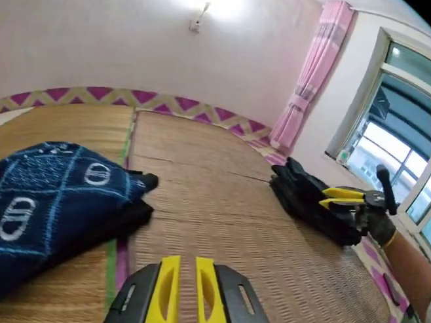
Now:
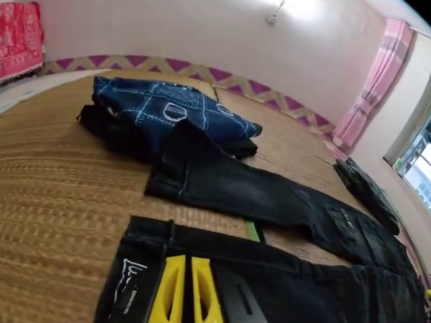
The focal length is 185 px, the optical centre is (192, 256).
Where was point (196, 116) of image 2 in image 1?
[43, 212]
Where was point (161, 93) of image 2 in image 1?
[11, 182]
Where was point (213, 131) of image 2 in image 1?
[69, 226]
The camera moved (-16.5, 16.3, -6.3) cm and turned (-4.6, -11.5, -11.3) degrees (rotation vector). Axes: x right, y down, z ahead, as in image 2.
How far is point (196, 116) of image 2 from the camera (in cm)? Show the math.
Same point in image 1: (43, 212)
Lens distortion: too large to triangulate
Depth by eye ≈ 31.6 cm
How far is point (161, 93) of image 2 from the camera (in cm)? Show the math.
Same point in image 1: (11, 182)
Lens distortion: too large to triangulate
Depth by eye ≈ 31.8 cm
